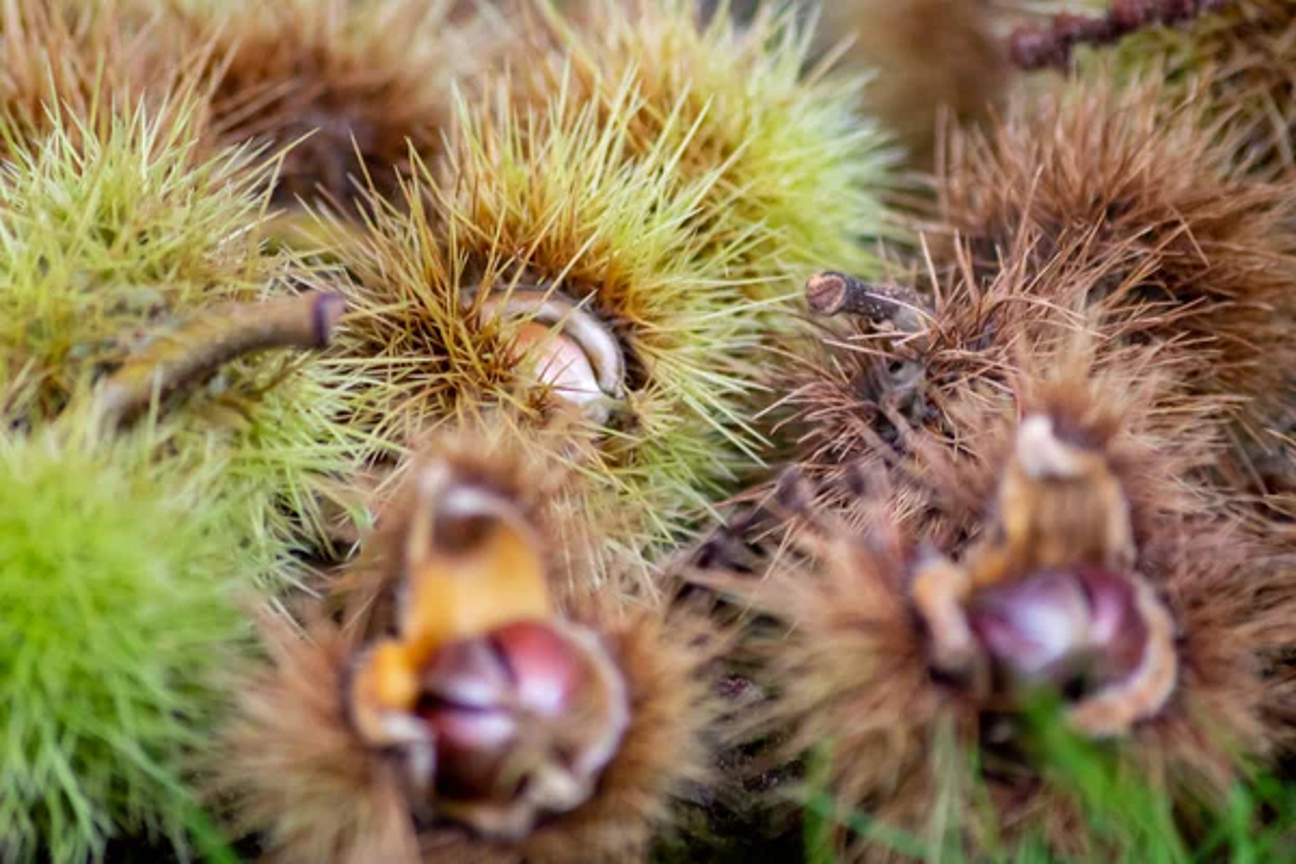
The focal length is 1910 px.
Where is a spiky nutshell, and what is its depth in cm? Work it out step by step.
Pixel: (1018, 625)
Edges: (754, 646), (1290, 595)
Size in the image = sqrt((1290 - 754)^2 + (646 - 595)^2) = 538 px
True size ≈ 6.5 cm
Depth = focal length * true size / size in the image = 1910 * 6.5 / 538 = 23.1 cm
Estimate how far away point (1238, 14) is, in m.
0.33
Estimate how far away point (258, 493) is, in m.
0.26
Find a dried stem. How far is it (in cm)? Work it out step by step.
Pixel: (217, 348)
Edges: (96, 396), (342, 299)
Size in the image = sqrt((342 - 96)^2 + (396 - 299)^2) = 264 px
True size ≈ 3.4 cm
Depth = focal length * true size / size in the image = 1910 * 3.4 / 264 = 24.6 cm
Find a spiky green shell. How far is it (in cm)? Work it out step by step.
Pixel: (577, 253)
Edges: (379, 210), (754, 435)
Size in the image = sqrt((754 - 379)^2 + (435 - 210)^2) = 437 px
True size ≈ 6.6 cm
Depth = focal length * true size / size in the image = 1910 * 6.6 / 437 = 28.8 cm
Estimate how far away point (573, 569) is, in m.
0.25
